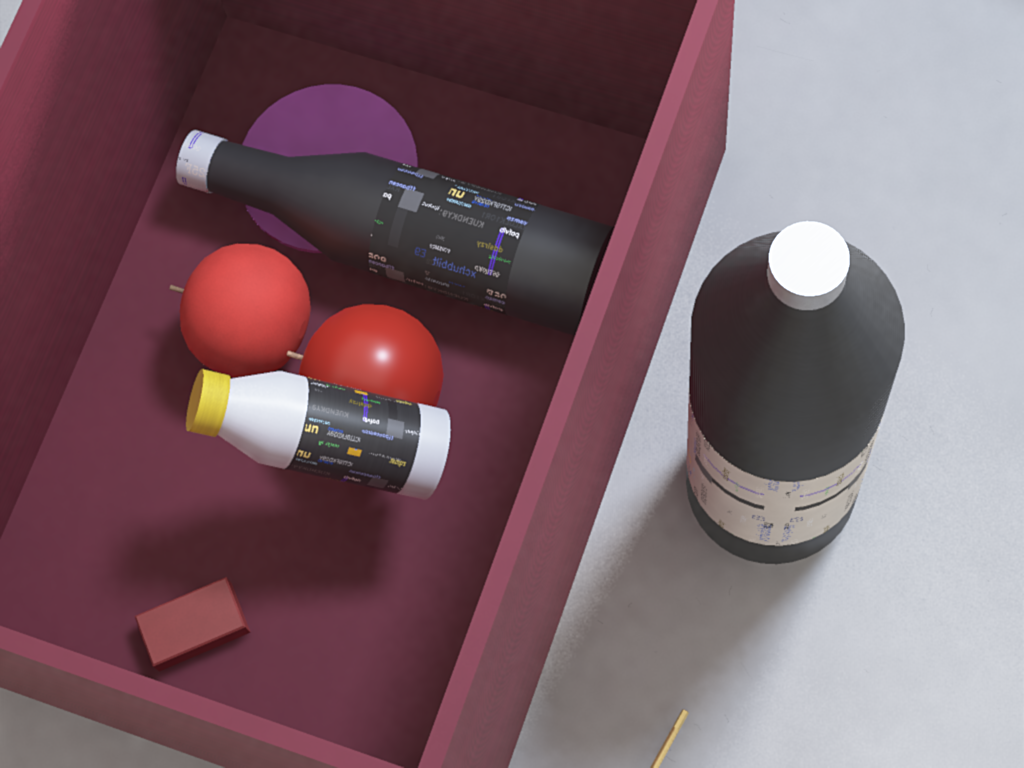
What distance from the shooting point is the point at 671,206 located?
100.9 cm

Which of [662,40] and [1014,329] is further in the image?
[1014,329]

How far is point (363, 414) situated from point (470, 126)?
0.748ft

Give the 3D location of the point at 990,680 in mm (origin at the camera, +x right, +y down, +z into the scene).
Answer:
(238, 147, 1061)

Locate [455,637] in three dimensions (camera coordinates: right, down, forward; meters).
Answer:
(-0.029, 0.129, 1.084)

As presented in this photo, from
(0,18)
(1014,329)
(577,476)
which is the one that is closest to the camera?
(577,476)

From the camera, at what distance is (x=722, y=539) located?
3.528ft

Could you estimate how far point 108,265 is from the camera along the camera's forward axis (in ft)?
3.760

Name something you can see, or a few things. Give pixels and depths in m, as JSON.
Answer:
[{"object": "bottle", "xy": [415, 226], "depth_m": 1.089}]

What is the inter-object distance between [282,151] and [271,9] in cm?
7.9

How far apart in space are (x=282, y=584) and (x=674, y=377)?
231mm

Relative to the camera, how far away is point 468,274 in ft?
3.571

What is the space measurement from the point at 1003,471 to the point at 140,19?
0.497 meters

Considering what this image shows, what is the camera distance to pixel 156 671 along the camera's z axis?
3.573 ft

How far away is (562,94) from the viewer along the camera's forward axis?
3.761ft

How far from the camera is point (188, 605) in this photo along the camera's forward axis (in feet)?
3.551

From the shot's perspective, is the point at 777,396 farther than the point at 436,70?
No

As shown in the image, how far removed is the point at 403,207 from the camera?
1091 mm
